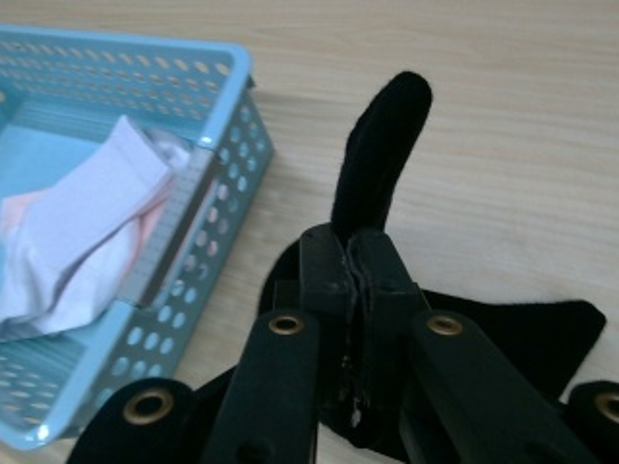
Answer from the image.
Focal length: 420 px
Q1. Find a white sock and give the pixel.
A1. (89, 207)

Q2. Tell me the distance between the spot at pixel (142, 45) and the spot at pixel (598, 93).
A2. 11.0 inches.

